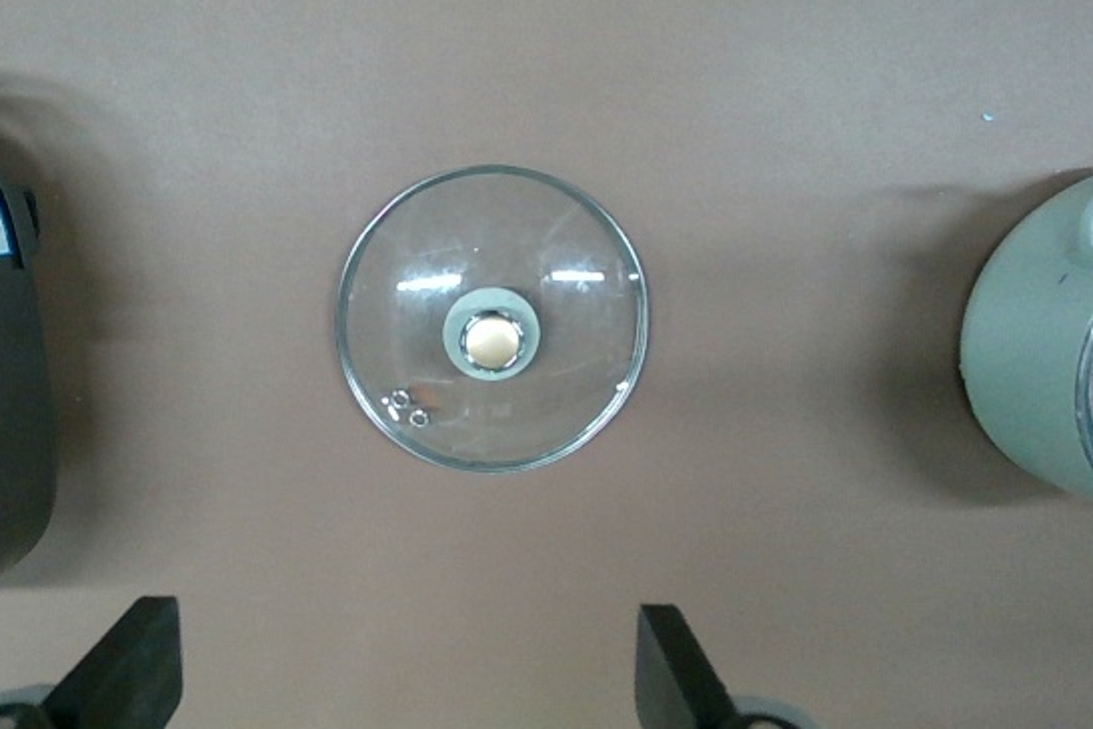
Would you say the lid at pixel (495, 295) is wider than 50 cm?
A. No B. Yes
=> A. No
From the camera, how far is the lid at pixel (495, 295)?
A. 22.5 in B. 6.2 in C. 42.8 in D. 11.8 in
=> A. 22.5 in
